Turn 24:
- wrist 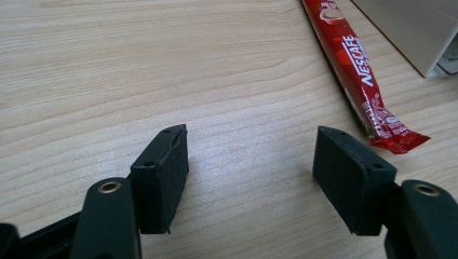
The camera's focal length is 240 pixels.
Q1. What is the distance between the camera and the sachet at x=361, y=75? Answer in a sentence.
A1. Looking through the camera, the sachet at x=361, y=75 is about 122 mm away.

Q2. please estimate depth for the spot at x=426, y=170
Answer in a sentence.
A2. Looking through the camera, the spot at x=426, y=170 is about 114 mm away.

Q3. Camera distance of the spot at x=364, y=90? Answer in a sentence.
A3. From where the picture was taken, the spot at x=364, y=90 is about 118 mm away.

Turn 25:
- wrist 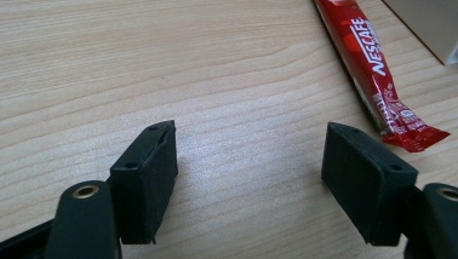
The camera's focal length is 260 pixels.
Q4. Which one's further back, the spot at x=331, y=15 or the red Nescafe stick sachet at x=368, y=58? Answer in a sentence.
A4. Checking the spot at x=331, y=15 against the red Nescafe stick sachet at x=368, y=58, the farther from the camera turns out to be the spot at x=331, y=15.

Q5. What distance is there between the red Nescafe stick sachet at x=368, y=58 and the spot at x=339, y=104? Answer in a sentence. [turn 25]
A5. distance from the red Nescafe stick sachet at x=368, y=58 to the spot at x=339, y=104 is roughly 25 mm

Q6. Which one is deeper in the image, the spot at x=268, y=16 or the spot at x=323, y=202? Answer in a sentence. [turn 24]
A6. Checking the spot at x=323, y=202 against the spot at x=268, y=16, the farther from the camera turns out to be the spot at x=268, y=16.

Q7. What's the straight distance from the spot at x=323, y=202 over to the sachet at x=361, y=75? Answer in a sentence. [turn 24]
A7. A string stretched from the spot at x=323, y=202 to the sachet at x=361, y=75 would measure 68 mm.

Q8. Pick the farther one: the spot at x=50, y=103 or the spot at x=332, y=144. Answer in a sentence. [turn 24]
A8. Of the spot at x=50, y=103 and the spot at x=332, y=144, the one with the larger depth is the spot at x=50, y=103.

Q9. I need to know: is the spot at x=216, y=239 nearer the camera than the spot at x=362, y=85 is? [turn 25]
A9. Yep

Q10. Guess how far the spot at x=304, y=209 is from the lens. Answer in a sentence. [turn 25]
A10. The distance from the camera to the spot at x=304, y=209 is 103 mm.

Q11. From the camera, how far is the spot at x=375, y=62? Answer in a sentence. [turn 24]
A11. The spot at x=375, y=62 has a depth from the camera of 151 mm.

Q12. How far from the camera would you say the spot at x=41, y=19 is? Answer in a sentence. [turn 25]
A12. The spot at x=41, y=19 has a depth from the camera of 148 mm.

